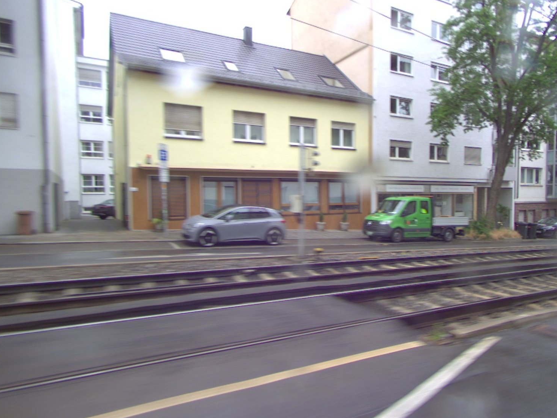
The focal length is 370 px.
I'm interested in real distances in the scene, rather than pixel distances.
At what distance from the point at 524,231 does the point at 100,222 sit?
25661mm

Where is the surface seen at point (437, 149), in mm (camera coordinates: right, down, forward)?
(12126, -4346, 27908)

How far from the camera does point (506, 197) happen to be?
30.5m

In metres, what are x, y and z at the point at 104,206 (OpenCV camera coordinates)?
(-12.23, -0.12, 26.68)

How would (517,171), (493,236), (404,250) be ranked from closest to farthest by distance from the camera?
(404,250)
(493,236)
(517,171)

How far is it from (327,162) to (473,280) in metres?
14.2

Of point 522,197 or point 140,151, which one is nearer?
point 140,151

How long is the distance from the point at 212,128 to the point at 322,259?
11092 mm

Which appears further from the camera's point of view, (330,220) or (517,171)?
(517,171)

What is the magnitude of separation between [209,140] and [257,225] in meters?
5.96

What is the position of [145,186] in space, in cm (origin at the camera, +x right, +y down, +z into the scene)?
(-606, -100, 1727)

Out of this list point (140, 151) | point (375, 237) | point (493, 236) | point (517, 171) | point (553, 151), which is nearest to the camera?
point (140, 151)

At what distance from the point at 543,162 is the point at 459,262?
96.0ft

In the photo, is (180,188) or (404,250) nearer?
(404,250)

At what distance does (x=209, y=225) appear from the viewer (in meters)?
14.2

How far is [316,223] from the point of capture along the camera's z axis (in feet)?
68.9

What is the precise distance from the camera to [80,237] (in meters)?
13.7

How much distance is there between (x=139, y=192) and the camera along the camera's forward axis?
56.2 ft

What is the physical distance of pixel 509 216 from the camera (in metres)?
30.4

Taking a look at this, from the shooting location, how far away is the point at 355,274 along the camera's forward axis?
8408 mm

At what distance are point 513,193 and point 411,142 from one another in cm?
1283

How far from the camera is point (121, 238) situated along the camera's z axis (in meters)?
14.1

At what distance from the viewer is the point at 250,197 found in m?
19.7
